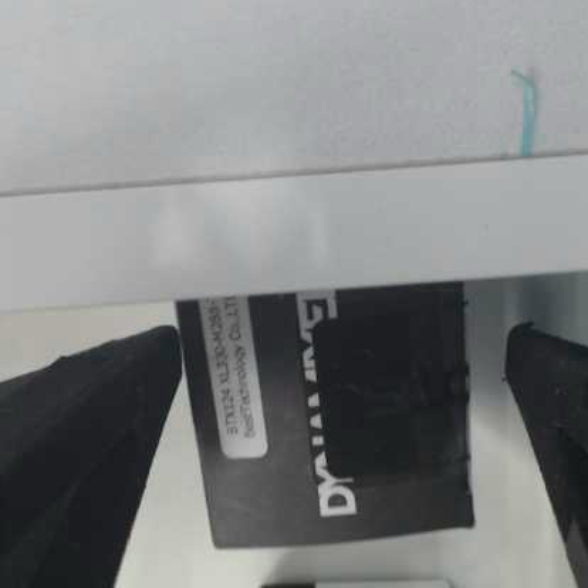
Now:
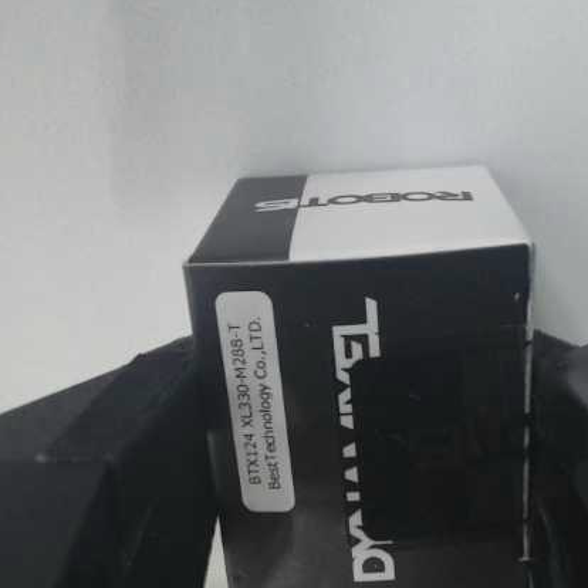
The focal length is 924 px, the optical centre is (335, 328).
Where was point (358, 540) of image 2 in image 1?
moved
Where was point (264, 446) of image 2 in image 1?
moved
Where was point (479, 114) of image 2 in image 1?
out of view
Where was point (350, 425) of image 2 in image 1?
moved
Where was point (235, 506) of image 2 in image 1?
moved
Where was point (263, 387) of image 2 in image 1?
moved
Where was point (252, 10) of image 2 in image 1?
out of view
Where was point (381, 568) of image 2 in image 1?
moved
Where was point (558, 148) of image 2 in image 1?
out of view
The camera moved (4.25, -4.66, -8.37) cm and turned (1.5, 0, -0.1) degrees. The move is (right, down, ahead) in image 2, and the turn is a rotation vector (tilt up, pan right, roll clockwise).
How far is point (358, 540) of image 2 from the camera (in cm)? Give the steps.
In image 1: it moved, so can't triangulate
Estimated depth ≈ 14.1 cm
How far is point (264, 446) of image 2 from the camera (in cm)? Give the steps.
In image 1: it moved, so can't triangulate
Estimated depth ≈ 13.6 cm
